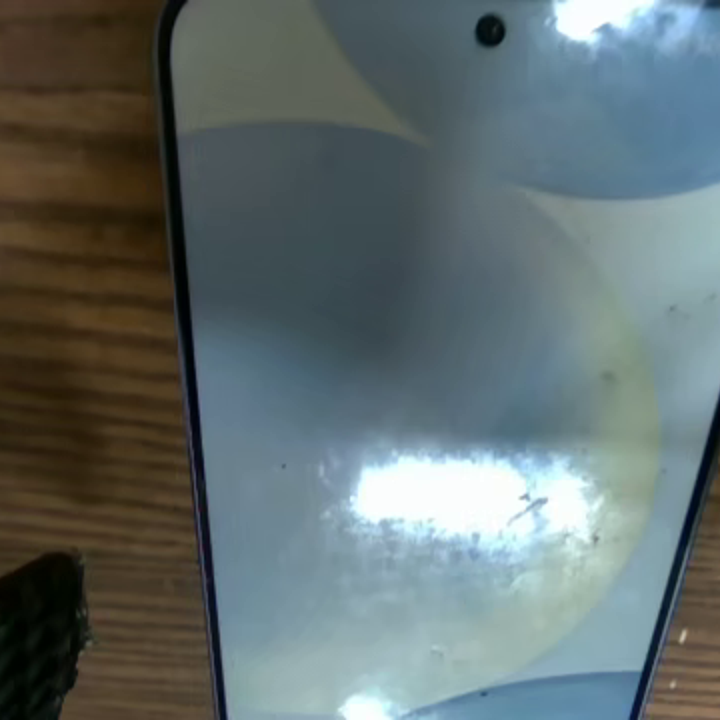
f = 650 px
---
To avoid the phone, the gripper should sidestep left.
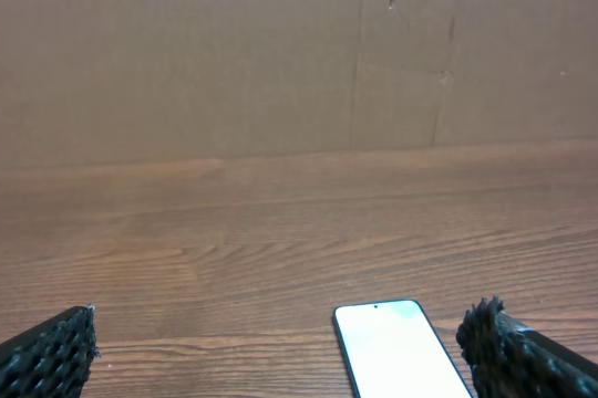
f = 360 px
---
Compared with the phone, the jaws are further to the left in the image.
